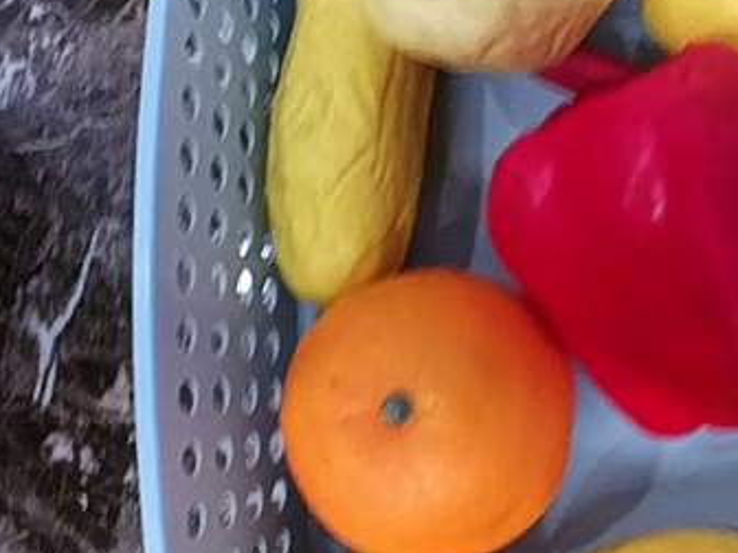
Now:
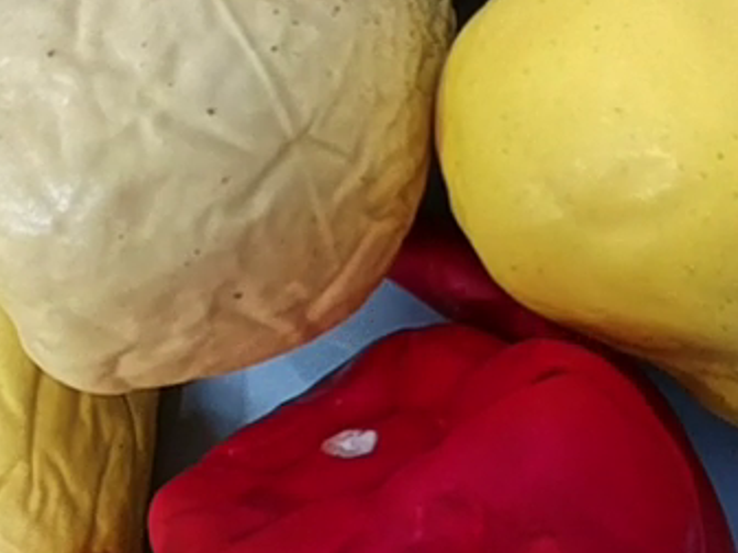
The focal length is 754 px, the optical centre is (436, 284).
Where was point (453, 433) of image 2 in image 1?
[693, 53]
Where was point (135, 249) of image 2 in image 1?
out of view
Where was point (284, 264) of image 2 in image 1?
out of view
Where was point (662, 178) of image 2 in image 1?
out of view
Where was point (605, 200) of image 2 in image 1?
out of view
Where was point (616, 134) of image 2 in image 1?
out of view
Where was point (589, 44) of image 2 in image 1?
out of view
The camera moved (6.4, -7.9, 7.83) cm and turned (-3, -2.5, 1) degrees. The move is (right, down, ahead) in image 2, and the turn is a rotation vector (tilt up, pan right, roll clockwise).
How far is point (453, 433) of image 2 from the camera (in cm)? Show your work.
Match in image 1: (693, 53)
Lens distortion: too large to triangulate
Estimated depth ≈ 7.9 cm
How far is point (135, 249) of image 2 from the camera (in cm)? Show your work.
Match in image 1: out of view, so can't triangulate
Estimated depth ≈ 7.8 cm
